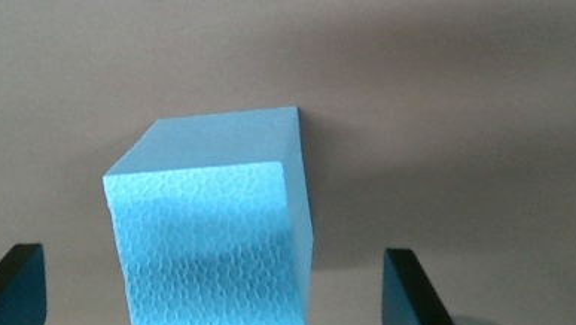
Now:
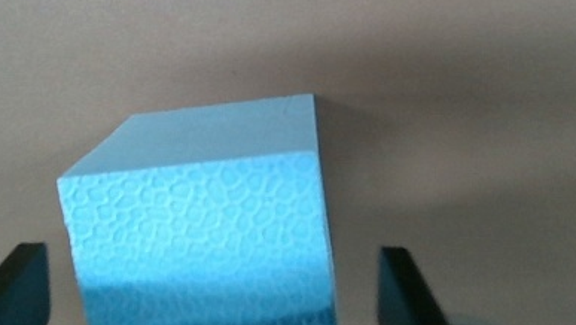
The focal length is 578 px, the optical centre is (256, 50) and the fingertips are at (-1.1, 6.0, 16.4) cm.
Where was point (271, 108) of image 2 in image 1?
[262, 119]
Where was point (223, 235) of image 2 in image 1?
[217, 218]
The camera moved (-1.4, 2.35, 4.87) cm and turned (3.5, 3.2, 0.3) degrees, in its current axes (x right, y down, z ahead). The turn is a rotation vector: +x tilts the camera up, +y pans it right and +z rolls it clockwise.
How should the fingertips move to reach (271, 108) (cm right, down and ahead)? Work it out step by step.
Same point in image 1: (262, 119)
Lens distortion: small
Corrected for the turn = (262, 119) rotated by (-3.5, -3.2, -0.3) degrees = (230, 155)
Disparity in y = 155 - 108 = 47 px
Pixels from centre = 155 - 50 = 105 px
Depth = (focal length · move down - pixels from centre · move ahead) / disparity = (578 · 2.35 - 105 · 4.87) / 47 = (1358.3 - 511.35) / 47 = 846.95 / 47 = 18.0 cm
Right of the camera = (x - centre x) · depth / focal length = (271 - 256) · 18.0 / 578 = 0.5 cm
Down from the camera = (y - centre y) · depth / focal length = (108 - 50) · 18.0 / 578 = 1.8 cm
Offset = (right, down, depth) - fingertips = (0.5, 1.8, 18.0) - (-1.1, 6.0, 16.4) = (1.6, -4.2, 1.6) cm
Would the fingertips close on that exact spot? no
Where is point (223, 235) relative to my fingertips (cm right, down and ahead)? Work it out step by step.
Same point in image 1: (217, 218)
Lens distortion: small
Corrected for the turn = (217, 218) rotated by (-3.5, -3.2, -0.3) degrees = (184, 258)
Disparity in x = 184 - 223 = -39 px
Pixels from centre = 184 - 256 = -72 px
Depth = (focal length · move right - pixels from centre · move ahead) / disparity = (578 · (-1.4) - (-72) · 4.87) / (-39) = (-809.2 - (-350.64)) / (-39) = -458.56 / (-39) = 11.8 cm
Right of the camera = (x - centre x) · depth / focal length = (223 - 256) · 11.8 / 578 = -0.7 cm
Down from the camera = (y - centre y) · depth / focal length = (235 - 50) · 11.8 / 578 = 3.8 cm
Offset = (right, down, depth) - fingertips = (-0.7, 3.8, 11.8) - (-1.1, 6.0, 16.4) = (0.4, -2.2, -4.6) cm
Would the fingertips close on that exact spot? no
